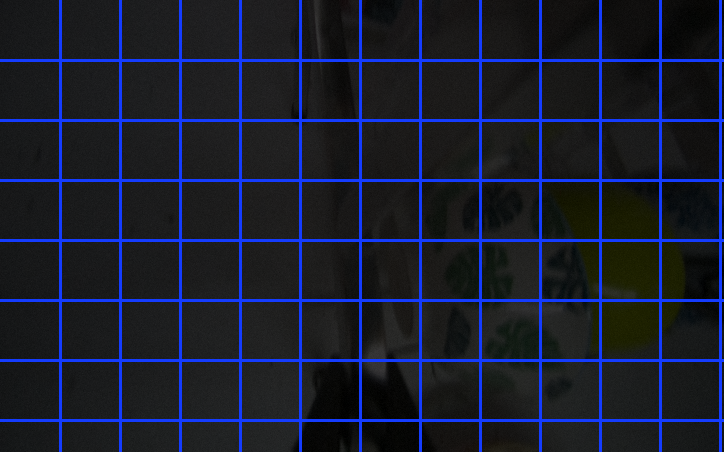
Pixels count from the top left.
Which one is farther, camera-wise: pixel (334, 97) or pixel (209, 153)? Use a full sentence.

Comparing how far pixel (334, 97) and pixel (209, 153) are from the camera, the farther is pixel (209, 153).

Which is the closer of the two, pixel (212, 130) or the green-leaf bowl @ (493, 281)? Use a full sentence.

Looking at pixel (212, 130) and the green-leaf bowl @ (493, 281), what sits nearer the lens is the green-leaf bowl @ (493, 281).

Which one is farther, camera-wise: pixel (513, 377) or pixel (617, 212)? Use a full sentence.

Between pixel (617, 212) and pixel (513, 377), the one that lies farther from the camera is pixel (617, 212).

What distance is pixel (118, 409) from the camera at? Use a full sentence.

The camera depth at pixel (118, 409) is 0.160 m.

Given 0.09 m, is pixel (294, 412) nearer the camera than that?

no

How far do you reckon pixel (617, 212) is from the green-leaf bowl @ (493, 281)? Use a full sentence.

In the real scene, pixel (617, 212) and the green-leaf bowl @ (493, 281) are separated by 0.091 m, point to point.

